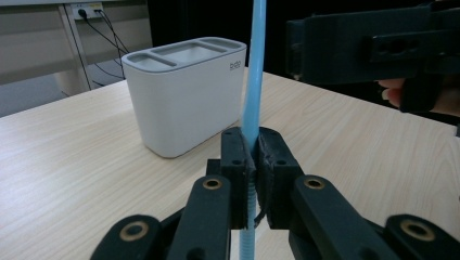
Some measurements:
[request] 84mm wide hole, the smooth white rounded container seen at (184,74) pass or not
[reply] no
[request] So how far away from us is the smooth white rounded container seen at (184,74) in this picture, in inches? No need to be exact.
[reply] 9
